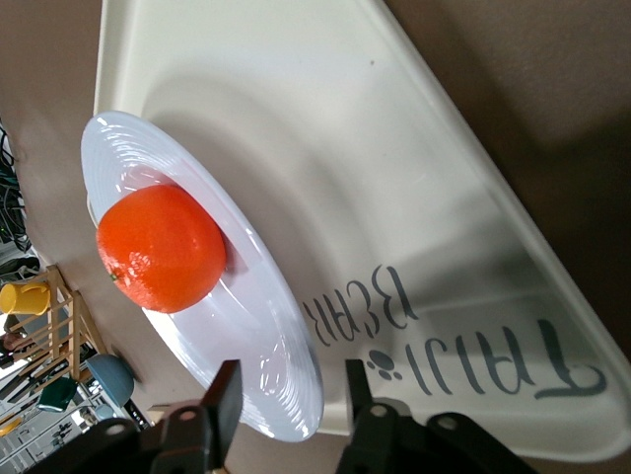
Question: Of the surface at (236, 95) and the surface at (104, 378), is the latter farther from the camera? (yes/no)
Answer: yes

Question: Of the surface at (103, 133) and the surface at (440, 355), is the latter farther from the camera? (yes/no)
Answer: no

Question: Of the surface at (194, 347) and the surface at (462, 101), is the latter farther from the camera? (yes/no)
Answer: no

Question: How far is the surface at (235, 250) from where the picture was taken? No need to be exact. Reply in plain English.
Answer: Its depth is about 233 mm.

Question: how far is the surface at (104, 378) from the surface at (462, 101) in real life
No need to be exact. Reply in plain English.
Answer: It's about 925 mm.

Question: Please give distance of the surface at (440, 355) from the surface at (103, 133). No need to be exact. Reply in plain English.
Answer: My estimate is 205 mm.

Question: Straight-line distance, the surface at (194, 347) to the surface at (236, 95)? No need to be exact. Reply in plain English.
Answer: They're about 216 mm apart.

